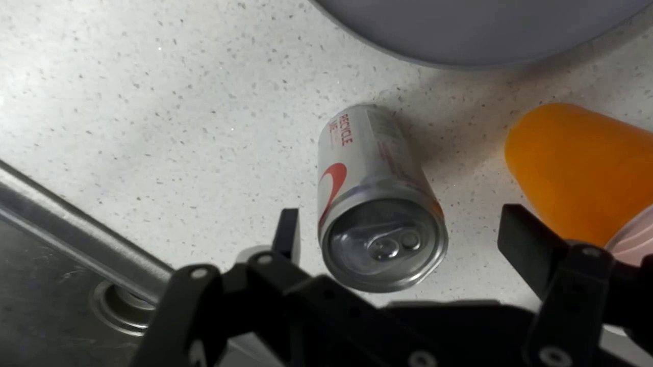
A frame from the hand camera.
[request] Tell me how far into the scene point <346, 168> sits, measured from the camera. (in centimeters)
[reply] I'd say 17.0 cm.
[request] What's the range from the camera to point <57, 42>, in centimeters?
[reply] The depth is 20.9 cm.
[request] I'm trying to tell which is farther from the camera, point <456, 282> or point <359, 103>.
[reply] Point <456, 282> is more distant.
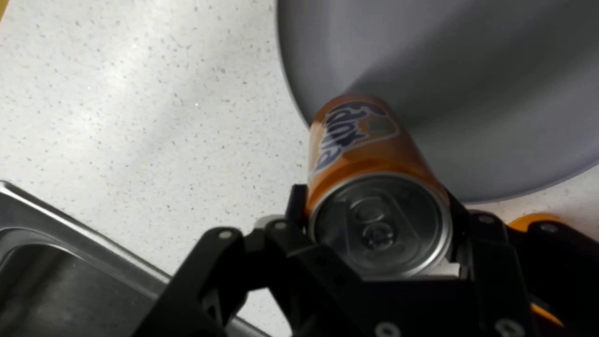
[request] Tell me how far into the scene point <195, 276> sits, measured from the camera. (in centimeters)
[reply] I'd say 9.5 cm.
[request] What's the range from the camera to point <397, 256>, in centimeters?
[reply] The depth is 14.2 cm.
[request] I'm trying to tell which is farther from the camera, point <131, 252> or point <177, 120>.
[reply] Point <131, 252> is more distant.
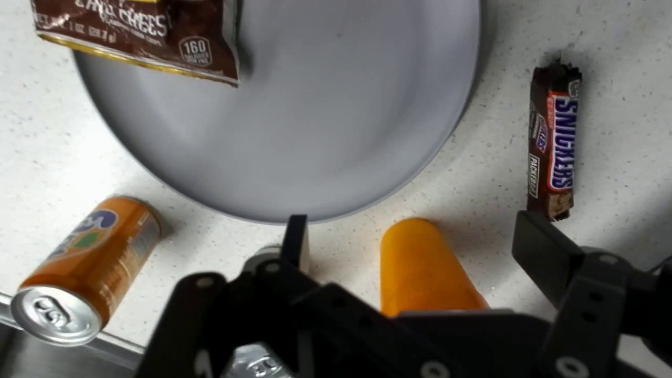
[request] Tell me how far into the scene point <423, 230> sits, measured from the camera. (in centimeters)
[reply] I'd say 32.2 cm.
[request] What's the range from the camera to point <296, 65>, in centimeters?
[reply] The depth is 26.7 cm.
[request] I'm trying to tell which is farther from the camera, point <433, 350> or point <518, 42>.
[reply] Point <518, 42> is more distant.
